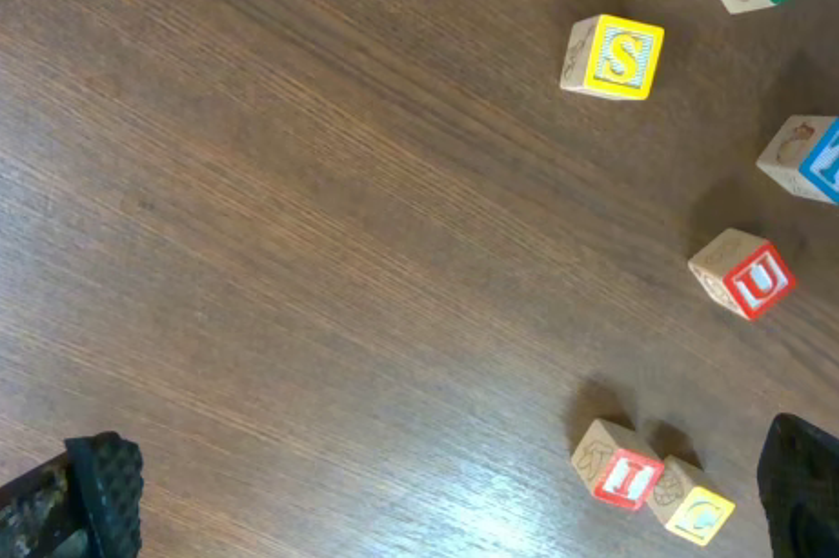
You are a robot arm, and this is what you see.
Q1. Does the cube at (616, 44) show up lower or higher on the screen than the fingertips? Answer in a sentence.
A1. The cube at (616, 44) is higher in the picture.

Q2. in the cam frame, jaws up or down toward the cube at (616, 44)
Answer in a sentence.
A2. The gripper should go up.

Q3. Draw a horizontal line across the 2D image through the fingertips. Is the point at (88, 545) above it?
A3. No.

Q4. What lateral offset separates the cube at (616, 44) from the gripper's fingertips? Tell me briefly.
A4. From here, 7.7 cm right.

